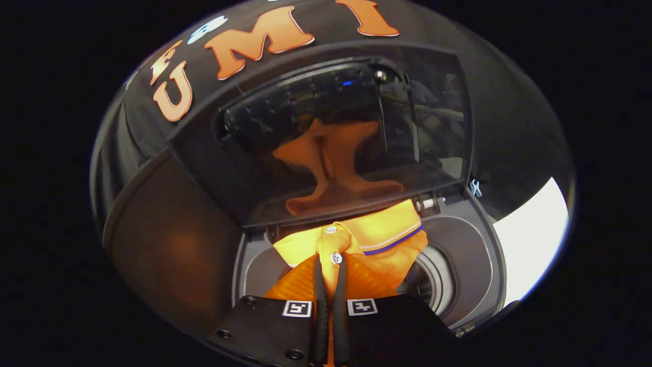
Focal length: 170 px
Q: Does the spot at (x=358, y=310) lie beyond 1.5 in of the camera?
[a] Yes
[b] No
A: [a] Yes
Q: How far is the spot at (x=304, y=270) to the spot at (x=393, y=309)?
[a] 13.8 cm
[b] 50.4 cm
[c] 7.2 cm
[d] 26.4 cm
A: [c] 7.2 cm
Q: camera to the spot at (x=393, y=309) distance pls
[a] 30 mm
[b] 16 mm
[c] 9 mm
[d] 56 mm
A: [d] 56 mm
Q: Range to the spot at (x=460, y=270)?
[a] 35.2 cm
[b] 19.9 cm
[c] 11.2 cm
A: [c] 11.2 cm
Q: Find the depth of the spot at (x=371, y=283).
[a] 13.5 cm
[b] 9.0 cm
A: [b] 9.0 cm
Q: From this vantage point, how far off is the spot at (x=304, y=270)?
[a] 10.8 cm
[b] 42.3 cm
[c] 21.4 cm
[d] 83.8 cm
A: [a] 10.8 cm
